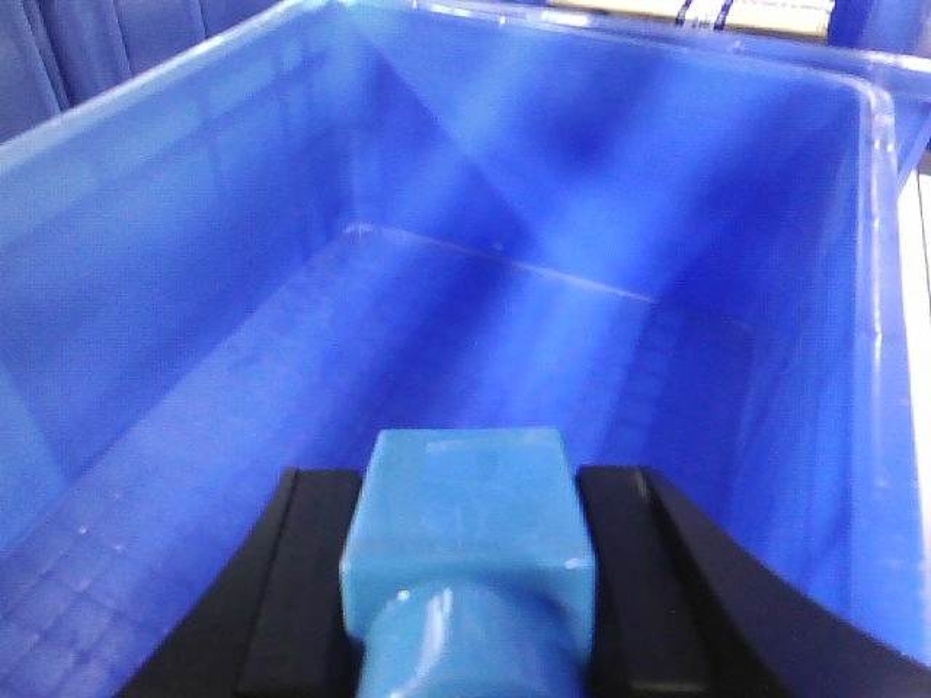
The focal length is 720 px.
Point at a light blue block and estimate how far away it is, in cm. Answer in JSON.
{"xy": [470, 559], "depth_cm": 8.5}
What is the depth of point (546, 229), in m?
0.468
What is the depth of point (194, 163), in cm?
35.6
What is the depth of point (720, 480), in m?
0.364
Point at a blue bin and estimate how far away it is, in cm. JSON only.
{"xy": [288, 247], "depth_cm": 46.3}
